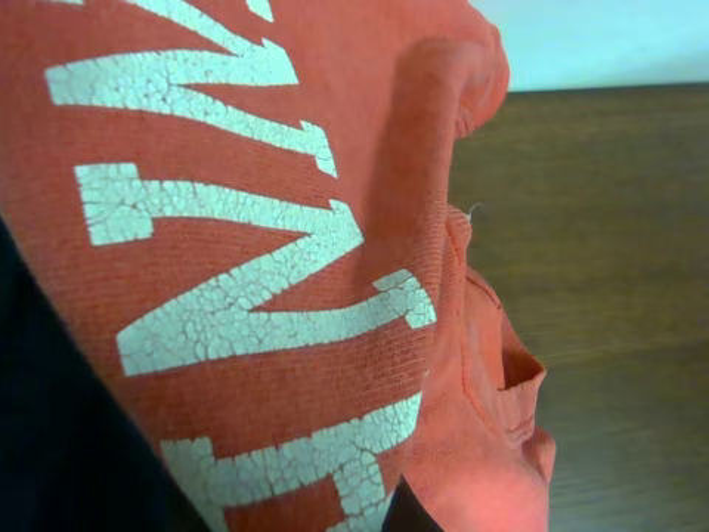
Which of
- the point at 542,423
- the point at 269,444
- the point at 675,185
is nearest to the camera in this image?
the point at 269,444

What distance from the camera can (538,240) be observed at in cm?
26.3

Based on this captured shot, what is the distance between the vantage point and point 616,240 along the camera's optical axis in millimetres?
274

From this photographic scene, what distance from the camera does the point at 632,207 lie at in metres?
0.280

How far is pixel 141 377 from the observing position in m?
0.067

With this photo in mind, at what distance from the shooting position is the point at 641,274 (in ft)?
0.896

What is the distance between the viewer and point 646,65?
10.86 inches

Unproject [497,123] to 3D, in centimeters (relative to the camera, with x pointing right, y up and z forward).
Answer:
(7.9, 7.9, 27.2)

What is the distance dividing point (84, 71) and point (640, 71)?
0.301m

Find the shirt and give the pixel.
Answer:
(262, 266)

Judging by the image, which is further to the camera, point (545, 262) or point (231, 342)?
point (545, 262)

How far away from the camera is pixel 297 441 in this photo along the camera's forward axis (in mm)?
68

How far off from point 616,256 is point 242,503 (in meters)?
0.267

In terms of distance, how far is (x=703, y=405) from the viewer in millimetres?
265

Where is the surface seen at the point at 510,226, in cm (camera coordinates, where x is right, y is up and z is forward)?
(8.2, 2.1, 26.1)

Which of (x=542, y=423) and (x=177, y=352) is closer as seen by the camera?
(x=177, y=352)

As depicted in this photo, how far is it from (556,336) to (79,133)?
0.792 ft

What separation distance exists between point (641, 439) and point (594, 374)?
40 millimetres
